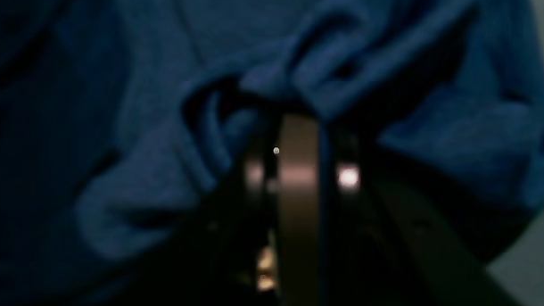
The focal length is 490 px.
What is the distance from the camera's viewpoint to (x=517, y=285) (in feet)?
0.417

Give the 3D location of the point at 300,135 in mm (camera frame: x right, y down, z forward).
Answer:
(6, -4, 102)

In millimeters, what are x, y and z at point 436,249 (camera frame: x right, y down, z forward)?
(25, 15, 72)

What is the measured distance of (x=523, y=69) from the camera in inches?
4.85

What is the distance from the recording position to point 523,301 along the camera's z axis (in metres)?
0.127

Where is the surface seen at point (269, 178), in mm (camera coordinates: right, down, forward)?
(0, 5, 97)

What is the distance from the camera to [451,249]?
0.237ft

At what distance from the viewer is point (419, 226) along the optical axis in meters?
0.078

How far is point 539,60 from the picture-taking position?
128mm

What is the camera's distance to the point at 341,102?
0.112 m

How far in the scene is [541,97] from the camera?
0.124 m

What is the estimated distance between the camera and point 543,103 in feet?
0.405
